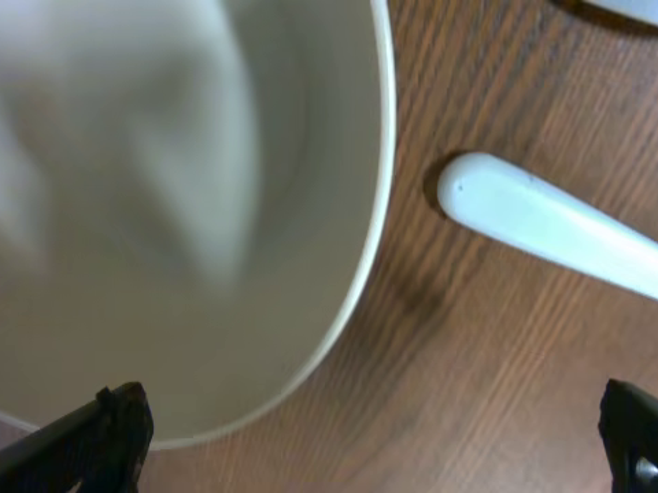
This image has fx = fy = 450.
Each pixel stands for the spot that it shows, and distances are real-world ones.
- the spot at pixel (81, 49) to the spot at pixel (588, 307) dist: 18.7 cm
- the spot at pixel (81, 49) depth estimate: 15.4 cm
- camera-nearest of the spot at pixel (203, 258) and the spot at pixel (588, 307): the spot at pixel (588, 307)
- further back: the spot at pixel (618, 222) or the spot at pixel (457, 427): the spot at pixel (457, 427)
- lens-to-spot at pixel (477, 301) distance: 14.5 cm
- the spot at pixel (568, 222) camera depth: 12.1 cm
